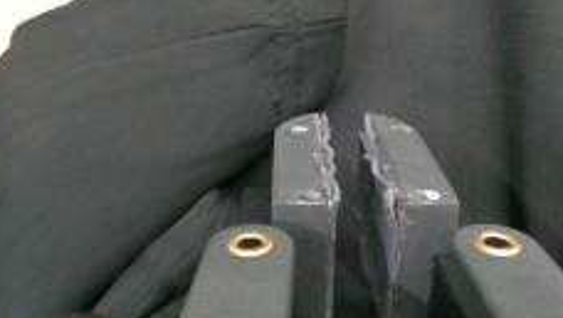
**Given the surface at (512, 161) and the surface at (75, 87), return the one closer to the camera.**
the surface at (512, 161)

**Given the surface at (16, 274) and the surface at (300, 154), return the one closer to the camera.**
the surface at (300, 154)

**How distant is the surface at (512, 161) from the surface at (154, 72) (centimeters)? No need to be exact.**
9 cm

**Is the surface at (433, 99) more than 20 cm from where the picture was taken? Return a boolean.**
false

